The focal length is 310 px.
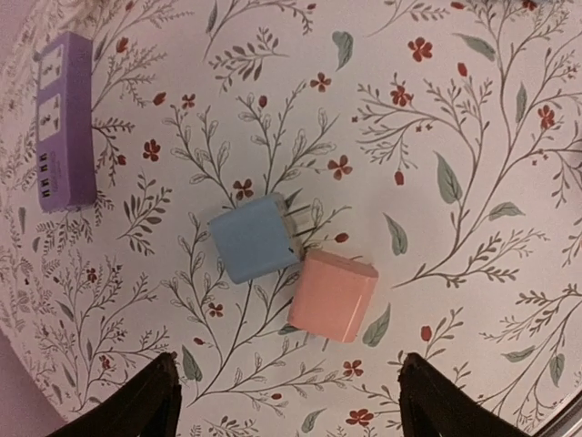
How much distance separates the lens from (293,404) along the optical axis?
0.660 ft

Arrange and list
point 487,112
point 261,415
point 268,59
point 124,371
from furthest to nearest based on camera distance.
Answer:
point 124,371, point 261,415, point 268,59, point 487,112

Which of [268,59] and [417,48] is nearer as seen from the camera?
[417,48]

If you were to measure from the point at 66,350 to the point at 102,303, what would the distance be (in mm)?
108

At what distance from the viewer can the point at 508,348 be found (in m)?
0.16

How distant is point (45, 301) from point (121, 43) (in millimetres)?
278

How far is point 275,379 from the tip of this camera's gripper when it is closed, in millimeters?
129

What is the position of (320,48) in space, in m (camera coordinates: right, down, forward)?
(0.021, -0.105, 0.178)

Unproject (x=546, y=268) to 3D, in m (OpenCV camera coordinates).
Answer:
(0.172, 0.036, 0.154)

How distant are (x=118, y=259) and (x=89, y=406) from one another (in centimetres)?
21.1

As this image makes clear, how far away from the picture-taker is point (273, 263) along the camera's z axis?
16.8 centimetres

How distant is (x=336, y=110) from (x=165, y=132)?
0.12m

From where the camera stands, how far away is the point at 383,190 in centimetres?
17.7

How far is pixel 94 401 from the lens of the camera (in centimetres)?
25.8

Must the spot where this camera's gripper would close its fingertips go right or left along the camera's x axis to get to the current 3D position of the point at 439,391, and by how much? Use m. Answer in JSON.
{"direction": "right", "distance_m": 0.040}

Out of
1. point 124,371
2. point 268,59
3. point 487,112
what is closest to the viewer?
point 487,112

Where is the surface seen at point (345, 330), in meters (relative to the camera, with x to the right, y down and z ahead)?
(0.031, 0.064, 0.161)

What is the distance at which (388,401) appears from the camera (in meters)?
0.18

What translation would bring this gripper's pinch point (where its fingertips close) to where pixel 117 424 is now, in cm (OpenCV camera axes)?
(-4.0, -0.4, -4.0)

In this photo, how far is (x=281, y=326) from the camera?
19.8 cm

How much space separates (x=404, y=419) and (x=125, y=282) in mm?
224

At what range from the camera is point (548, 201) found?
152 mm

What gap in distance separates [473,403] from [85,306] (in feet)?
0.99

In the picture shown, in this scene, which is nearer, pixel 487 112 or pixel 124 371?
pixel 487 112

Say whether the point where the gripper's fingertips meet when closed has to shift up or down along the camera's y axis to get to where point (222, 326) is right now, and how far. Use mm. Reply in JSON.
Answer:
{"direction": "down", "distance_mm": 28}

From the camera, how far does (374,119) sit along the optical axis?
17.5 centimetres

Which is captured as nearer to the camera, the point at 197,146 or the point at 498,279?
the point at 498,279
